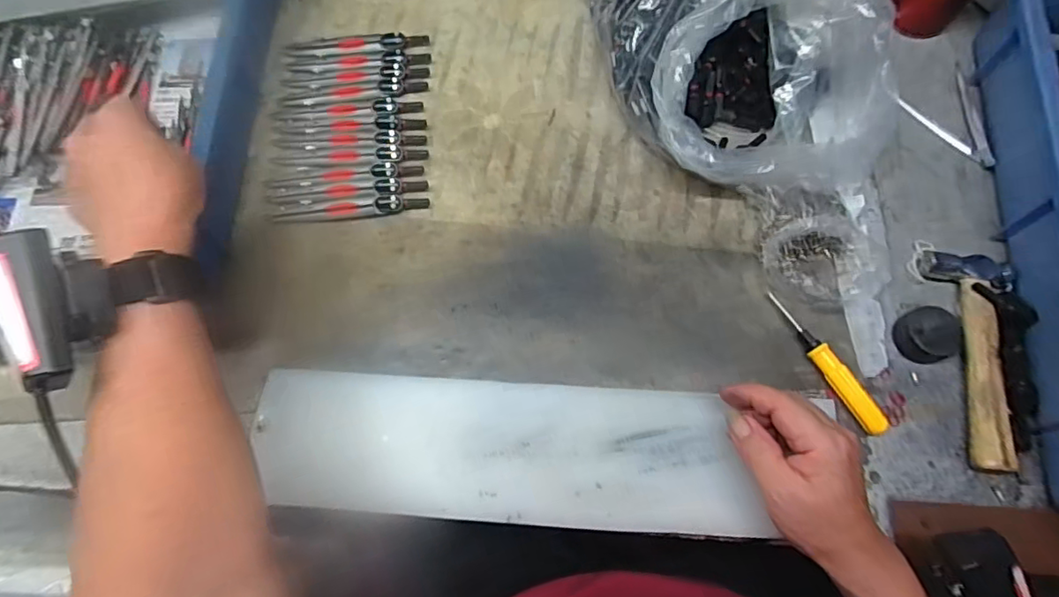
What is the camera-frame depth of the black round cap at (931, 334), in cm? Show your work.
Edge pixels: (891, 334), (962, 334)
Actual span across the view ≈ 5.1 cm
Span in the image = 962 − 891 = 71 px
Focal length ≈ 570 px
Depth = focal length × actual span ÷ span in the image = 570 × 5.1 ÷ 71 = 40.9 cm
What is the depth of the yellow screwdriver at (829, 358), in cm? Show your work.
Edge pixels: (769, 290), (882, 434)
Actual span across the view ≈ 13.1 cm
Span in the image = √((882 − 769)² + (434 − 290)²) = 183 px
Depth = focal length × actual span ÷ span in the image = 570 × 13.1 ÷ 183 = 40.8 cm
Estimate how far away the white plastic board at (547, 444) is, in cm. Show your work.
Edge pixels: (253, 437), (746, 467)
Actual span across the view ≈ 33.9 cm
Span in the image = √((746 − 253)² + (467 − 437)²) = 494 px
Depth = focal length × actual span ÷ span in the image = 570 × 33.9 ÷ 494 = 39.1 cm
